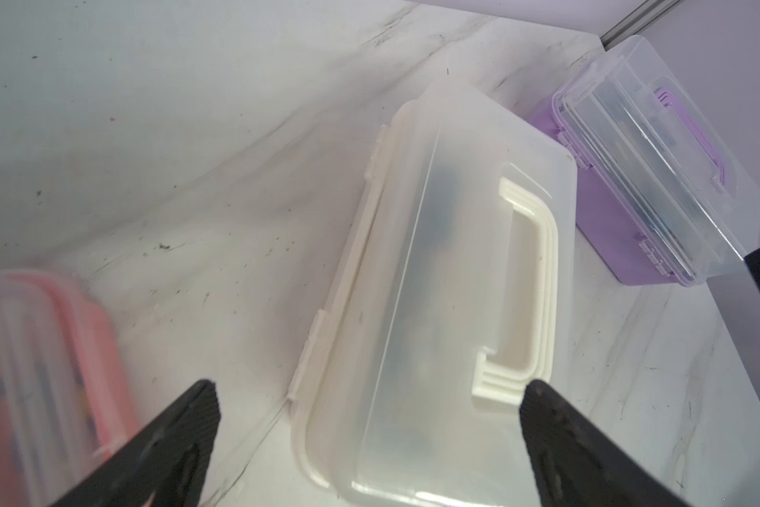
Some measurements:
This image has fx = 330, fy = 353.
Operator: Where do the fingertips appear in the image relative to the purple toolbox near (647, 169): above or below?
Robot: Below
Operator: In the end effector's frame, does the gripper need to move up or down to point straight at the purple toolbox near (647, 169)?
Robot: Down
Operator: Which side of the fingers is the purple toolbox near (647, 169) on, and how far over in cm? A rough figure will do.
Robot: Right 31cm
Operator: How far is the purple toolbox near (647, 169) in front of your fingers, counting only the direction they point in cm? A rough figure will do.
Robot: 29cm
